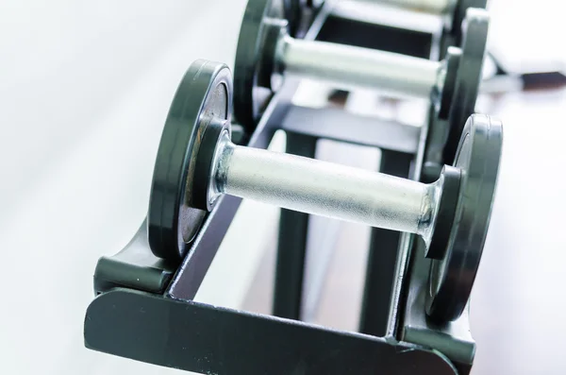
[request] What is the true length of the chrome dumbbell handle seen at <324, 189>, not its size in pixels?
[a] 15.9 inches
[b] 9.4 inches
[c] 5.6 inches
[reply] c
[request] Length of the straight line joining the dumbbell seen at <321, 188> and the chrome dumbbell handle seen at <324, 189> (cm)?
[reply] 0.2 centimeters
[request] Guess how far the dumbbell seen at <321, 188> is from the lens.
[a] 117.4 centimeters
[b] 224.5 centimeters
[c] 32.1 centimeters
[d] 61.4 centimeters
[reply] d
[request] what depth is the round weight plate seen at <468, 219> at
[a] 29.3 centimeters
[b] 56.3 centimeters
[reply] b
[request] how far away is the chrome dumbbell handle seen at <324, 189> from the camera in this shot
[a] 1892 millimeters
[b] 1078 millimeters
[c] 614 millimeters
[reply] c
